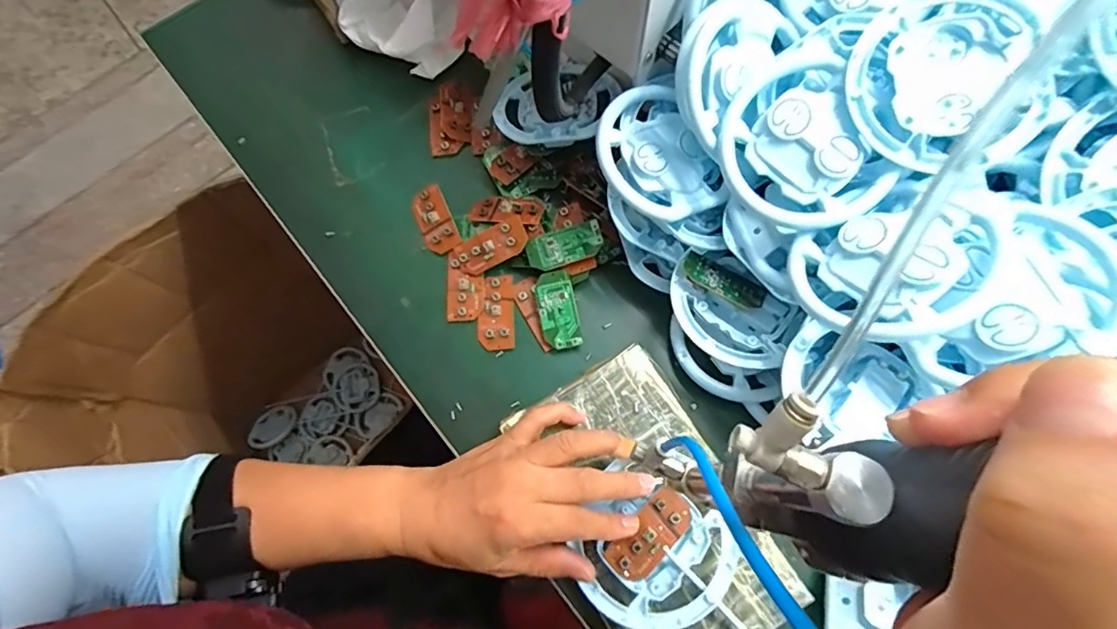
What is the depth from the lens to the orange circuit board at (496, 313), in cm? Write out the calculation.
Opposite edges: (496, 275), (497, 352)
Physical size across the view ≈ 6.1 cm
Size in the image = √((497 − 496)² + (352 − 275)²) = 77 px
Focal length ≈ 530 px
Distance = focal length × physical size ÷ size in the image = 530 × 6.1 ÷ 77 = 42.0 cm
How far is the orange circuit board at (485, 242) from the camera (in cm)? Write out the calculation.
Opposite edges: (450, 266), (523, 225)
Physical size across the view ≈ 6.8 cm
Size in the image = √((523 − 450)² + (266 − 225)²) = 84 px
Distance = focal length × physical size ÷ size in the image = 530 × 6.8 ÷ 84 = 42.9 cm
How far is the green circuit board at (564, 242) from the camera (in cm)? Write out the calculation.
Opposite edges: (527, 259), (601, 234)
Physical size across the view ≈ 6.2 cm
Size in the image = √((601 − 527)² + (259 − 234)²) = 78 px
Distance = focal length × physical size ÷ size in the image = 530 × 6.2 ÷ 78 = 42.1 cm
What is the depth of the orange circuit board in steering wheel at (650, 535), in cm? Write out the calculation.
Opposite edges: (684, 498), (614, 572)
Physical size across the view ≈ 6.5 cm
Size in the image = √((684 − 614)² + (572 − 498)²) = 102 px
Distance = focal length × physical size ÷ size in the image = 530 × 6.5 ÷ 102 = 33.8 cm
